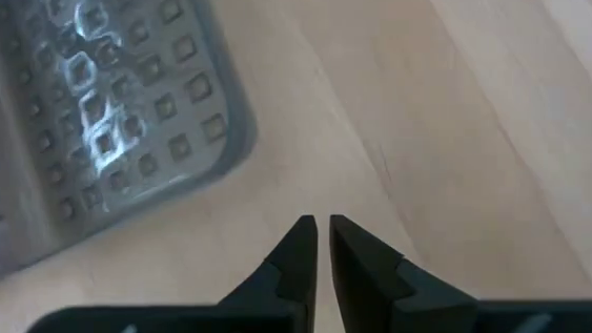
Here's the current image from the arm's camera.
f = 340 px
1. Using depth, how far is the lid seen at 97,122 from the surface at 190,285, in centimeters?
8.7 cm
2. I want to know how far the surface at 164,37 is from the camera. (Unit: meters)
0.156 m
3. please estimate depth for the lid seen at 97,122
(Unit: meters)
0.158 m
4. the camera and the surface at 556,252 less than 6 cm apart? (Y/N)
N
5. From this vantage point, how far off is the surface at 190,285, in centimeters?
14.6 cm
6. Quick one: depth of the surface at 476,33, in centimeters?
13.4 cm
